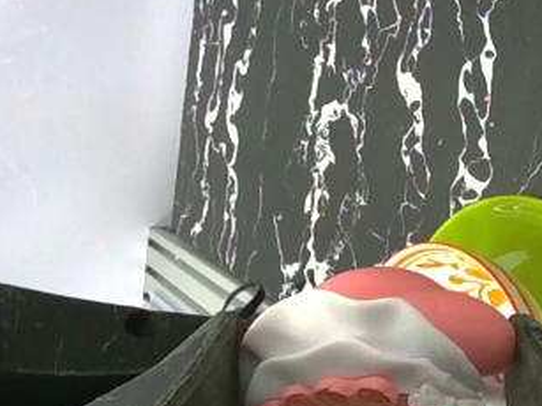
Q: Is the surface at (177, 29) more in the foreground than the pink-and-white round toy @ (375, 373)?
A: Nope
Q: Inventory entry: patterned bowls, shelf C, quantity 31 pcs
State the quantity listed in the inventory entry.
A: 31 pcs
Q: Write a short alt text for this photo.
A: A pink and white object sits at a dark gripper, with colorful dishes and a black marbled surface behind it.
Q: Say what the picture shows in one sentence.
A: The picture shows a close view of a pink and white layered object at a gripper, in front of a dark surface with white veining and some brightly colored dishes.
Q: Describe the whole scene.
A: A pink and white object with wavy layers is at the bottom of the view, between the dark parts of a gripper. Behind it are a bright green rounded item and a white one with an orange pattern. The backdrop is a black surface with white marble-like veins, next to a plain pale area on the left.
